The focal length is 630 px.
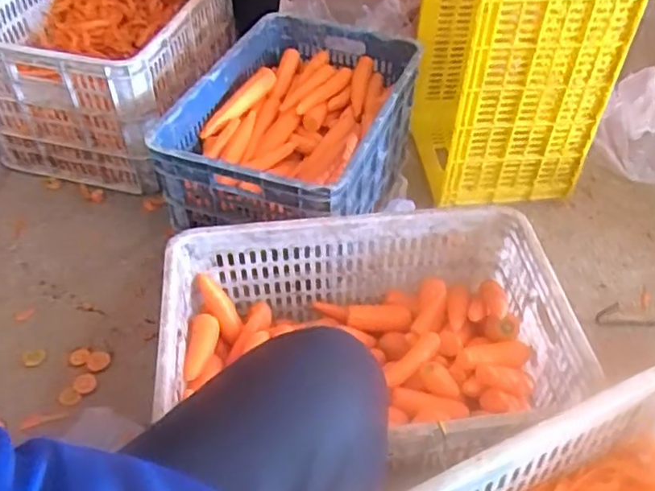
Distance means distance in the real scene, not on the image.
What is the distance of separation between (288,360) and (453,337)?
1.588ft

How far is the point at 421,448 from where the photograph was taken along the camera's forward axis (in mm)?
730

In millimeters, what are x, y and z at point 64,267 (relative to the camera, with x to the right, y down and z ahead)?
(-515, 44, 1264)

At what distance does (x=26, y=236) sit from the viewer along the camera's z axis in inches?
53.21

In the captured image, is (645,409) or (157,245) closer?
(645,409)

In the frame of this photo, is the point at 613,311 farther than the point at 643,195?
No

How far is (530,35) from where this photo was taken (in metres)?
1.09

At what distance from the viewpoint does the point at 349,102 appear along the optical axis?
133.3 cm

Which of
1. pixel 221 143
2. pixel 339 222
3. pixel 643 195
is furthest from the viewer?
pixel 643 195

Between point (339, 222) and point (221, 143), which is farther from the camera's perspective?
point (221, 143)

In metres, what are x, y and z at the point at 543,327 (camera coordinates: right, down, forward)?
(0.309, 0.117, 0.887)

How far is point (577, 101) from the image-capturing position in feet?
3.97

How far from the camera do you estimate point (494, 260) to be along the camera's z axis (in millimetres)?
1001

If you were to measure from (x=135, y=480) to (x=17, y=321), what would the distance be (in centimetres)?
92.5

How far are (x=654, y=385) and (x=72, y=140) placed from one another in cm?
118.2

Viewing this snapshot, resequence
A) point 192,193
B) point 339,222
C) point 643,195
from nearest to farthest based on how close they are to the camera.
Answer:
point 339,222 < point 192,193 < point 643,195

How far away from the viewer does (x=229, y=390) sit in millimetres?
478

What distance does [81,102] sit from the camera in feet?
4.18

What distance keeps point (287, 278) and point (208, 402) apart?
1.716ft

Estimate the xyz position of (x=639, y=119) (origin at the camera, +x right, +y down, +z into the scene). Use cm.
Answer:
(82.0, -33.1, 163.5)

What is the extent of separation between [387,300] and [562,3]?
0.58 m

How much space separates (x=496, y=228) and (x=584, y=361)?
0.827 ft

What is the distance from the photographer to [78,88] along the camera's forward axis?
1.25 meters
